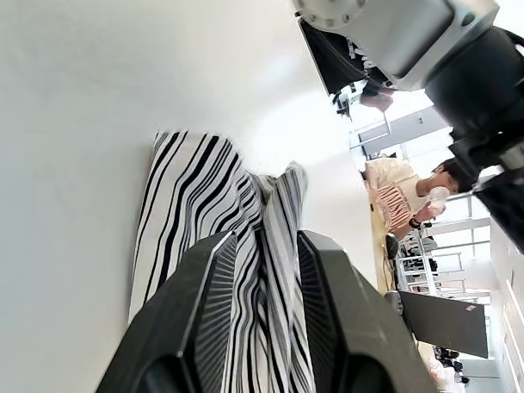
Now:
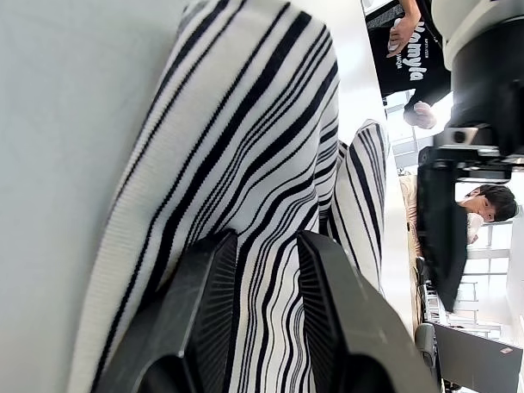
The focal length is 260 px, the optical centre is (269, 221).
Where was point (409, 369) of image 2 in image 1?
on the gripper
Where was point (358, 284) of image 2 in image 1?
on the gripper
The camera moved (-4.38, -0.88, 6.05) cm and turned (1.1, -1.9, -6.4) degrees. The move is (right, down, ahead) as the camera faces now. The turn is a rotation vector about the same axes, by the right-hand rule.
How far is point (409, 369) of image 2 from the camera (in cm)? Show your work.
In image 1: it moves with the camera, so can't triangulate
Depth ≈ 5.1 cm
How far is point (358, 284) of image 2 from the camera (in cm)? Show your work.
In image 1: it moves with the camera, so can't triangulate
Depth ≈ 6.5 cm
